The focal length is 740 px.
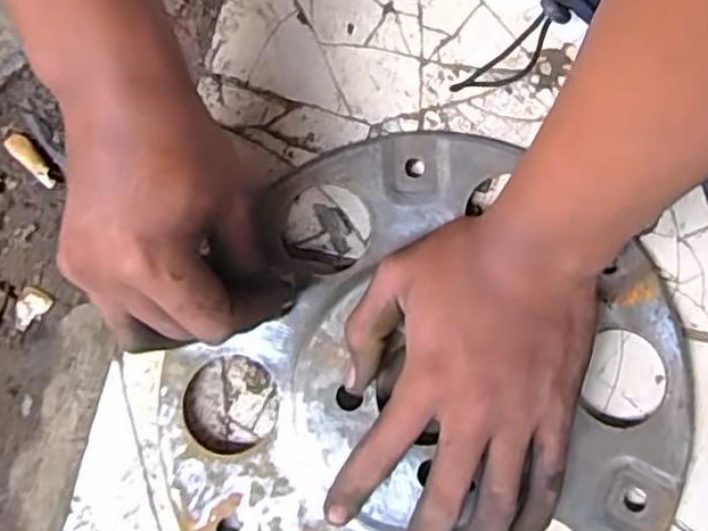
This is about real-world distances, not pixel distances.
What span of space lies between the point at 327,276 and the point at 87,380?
0.13 meters

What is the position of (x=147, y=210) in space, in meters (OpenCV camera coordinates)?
(-0.083, -0.025, 0.315)

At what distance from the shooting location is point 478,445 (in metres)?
0.34

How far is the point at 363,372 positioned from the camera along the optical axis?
0.37 m

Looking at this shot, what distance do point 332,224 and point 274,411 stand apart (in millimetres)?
100

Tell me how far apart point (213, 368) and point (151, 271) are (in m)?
0.11

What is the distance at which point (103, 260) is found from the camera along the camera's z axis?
0.32 m

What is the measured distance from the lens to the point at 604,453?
37.9 centimetres

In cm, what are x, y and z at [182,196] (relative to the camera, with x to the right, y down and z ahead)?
(-7.0, -3.1, 32.0)

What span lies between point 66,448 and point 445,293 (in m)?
0.21

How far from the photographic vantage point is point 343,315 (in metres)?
0.39

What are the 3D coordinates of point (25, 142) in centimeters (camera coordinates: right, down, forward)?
(-17.9, -7.2, 42.6)

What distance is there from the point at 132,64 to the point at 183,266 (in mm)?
87

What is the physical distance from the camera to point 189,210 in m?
0.32

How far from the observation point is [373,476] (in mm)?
351

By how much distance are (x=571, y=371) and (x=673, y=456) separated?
0.07 metres

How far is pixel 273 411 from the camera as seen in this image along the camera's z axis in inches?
16.05

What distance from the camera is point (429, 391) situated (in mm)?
345
